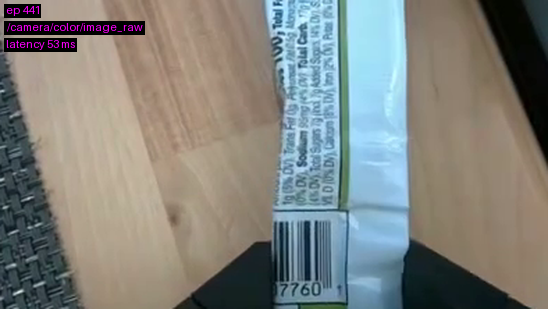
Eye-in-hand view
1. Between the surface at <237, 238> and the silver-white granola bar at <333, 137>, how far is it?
37 millimeters
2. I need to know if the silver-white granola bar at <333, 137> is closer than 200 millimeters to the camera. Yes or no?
yes
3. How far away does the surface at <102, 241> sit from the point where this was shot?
113 millimeters
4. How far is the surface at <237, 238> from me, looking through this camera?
114 millimeters
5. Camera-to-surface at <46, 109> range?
119 millimeters
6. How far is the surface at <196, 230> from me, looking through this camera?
114 millimeters
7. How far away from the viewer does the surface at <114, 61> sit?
122 millimeters
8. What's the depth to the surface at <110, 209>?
115 millimeters
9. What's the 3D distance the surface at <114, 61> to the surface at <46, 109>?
22 millimeters
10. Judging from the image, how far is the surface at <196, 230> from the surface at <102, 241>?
24 millimeters
